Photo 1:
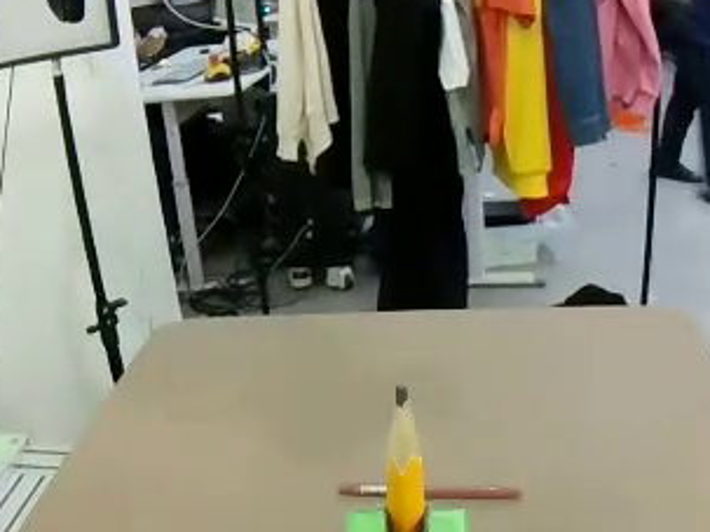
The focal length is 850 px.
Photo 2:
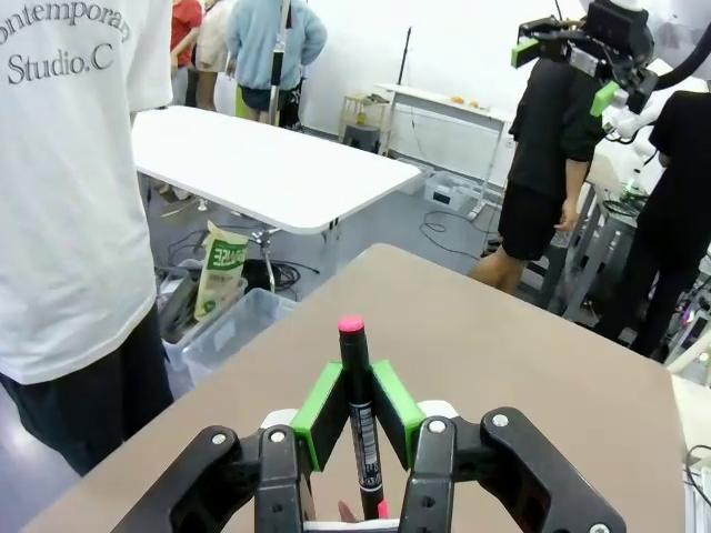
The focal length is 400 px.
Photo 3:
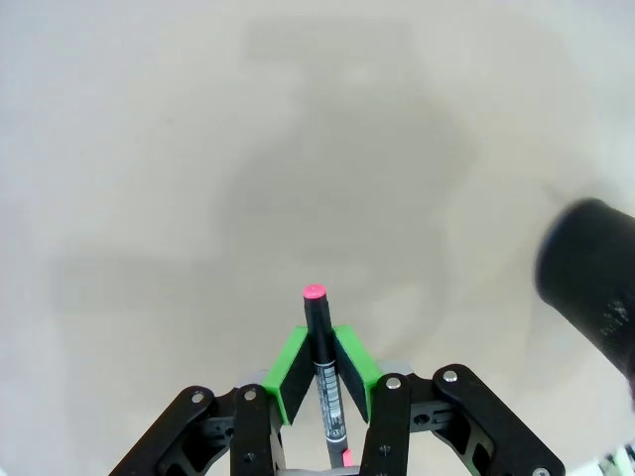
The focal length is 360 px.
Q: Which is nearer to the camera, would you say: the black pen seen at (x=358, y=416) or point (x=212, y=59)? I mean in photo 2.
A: The black pen seen at (x=358, y=416), I think.
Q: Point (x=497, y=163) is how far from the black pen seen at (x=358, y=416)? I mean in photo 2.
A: I'd say 373 cm.
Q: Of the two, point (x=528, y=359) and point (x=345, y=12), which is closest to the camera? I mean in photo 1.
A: Point (x=528, y=359) is the nearer one.
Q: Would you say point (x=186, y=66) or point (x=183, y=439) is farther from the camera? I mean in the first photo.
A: Point (x=186, y=66) is further away.
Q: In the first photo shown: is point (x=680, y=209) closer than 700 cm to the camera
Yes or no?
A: yes
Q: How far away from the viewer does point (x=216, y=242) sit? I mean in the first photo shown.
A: 369 cm or so.
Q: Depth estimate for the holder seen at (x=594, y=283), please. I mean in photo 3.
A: I'd estimate 15 cm.
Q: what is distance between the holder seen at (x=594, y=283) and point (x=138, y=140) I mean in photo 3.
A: Roughly 25 cm in a straight line.
